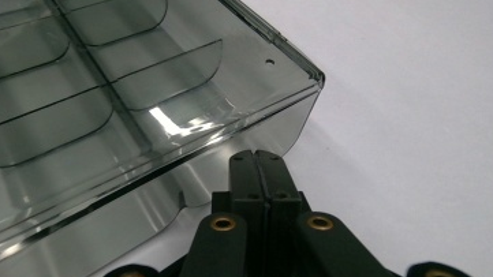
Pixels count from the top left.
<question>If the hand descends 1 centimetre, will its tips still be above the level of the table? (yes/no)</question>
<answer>Yes</answer>
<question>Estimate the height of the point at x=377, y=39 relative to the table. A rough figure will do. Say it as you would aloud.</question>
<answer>Zero centimetres</answer>
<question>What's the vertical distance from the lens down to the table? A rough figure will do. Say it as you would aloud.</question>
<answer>Twelve centimetres</answer>
